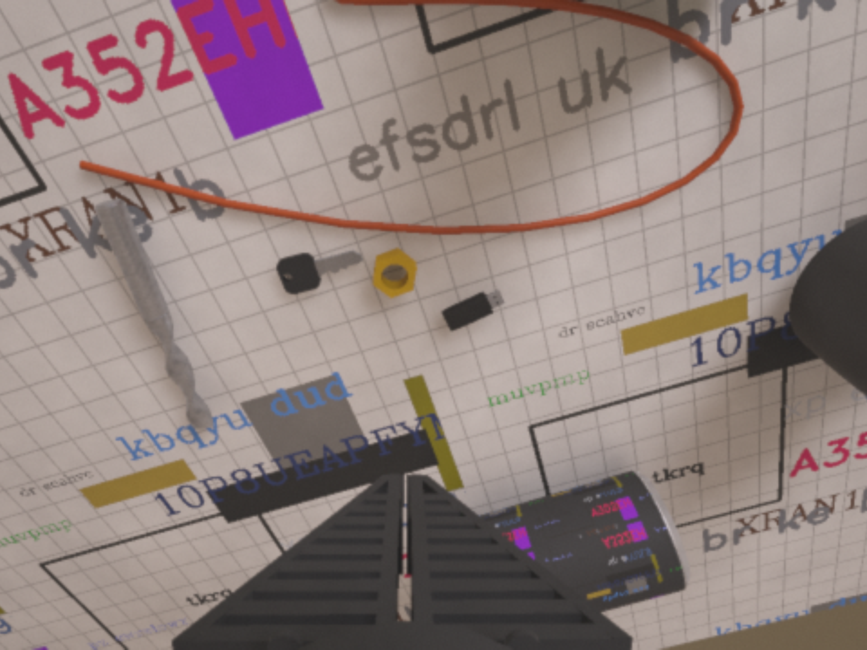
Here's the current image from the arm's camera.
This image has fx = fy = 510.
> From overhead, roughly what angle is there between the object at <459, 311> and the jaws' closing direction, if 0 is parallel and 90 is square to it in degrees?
About 27 deg.
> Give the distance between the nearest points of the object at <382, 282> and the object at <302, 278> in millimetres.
About 6 millimetres.
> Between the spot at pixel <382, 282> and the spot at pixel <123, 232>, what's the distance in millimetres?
About 113 millimetres.
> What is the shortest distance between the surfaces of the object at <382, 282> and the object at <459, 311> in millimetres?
About 21 millimetres.
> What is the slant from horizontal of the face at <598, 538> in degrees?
About 58 deg.
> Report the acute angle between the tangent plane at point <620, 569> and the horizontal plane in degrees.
About 28 deg.
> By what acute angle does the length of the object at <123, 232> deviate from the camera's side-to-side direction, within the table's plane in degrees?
About 83 deg.
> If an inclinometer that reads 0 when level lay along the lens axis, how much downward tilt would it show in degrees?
About 62 deg.
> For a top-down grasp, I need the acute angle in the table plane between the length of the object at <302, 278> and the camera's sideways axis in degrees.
About 13 deg.
